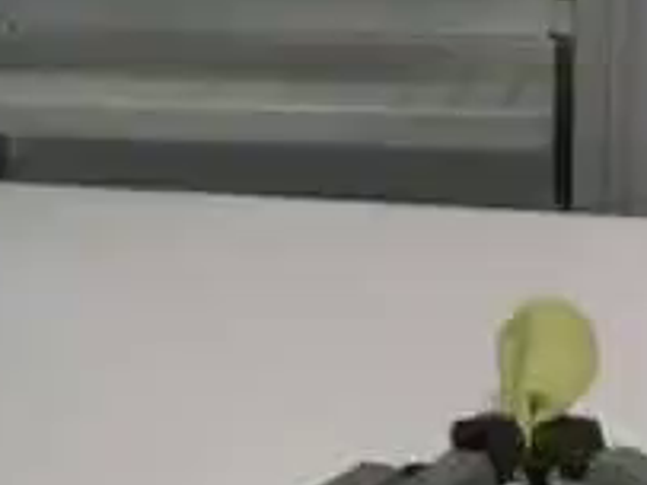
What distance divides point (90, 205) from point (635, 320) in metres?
0.347

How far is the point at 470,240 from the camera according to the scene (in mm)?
562

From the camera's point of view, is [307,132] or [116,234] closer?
[116,234]

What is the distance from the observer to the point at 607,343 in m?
0.435

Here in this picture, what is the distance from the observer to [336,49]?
4.456 ft

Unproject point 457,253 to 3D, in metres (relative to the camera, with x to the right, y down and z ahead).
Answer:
(0.070, 0.006, 0.544)

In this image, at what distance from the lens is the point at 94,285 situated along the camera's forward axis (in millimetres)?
545

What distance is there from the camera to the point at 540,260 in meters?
0.529

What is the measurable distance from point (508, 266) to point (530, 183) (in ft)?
2.876

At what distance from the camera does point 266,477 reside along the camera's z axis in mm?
368

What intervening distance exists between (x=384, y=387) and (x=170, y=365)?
0.303 ft

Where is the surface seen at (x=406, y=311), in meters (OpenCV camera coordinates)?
(0.039, 0.031, 0.485)

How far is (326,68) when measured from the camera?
49.92 inches

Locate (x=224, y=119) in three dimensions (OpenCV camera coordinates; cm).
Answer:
(-9.8, -12.9, 113.7)

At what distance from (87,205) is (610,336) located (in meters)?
0.345

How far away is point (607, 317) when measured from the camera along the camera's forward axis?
0.459m

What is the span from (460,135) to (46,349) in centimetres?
63.6

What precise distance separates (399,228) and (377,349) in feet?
0.475

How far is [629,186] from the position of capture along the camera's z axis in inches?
60.46
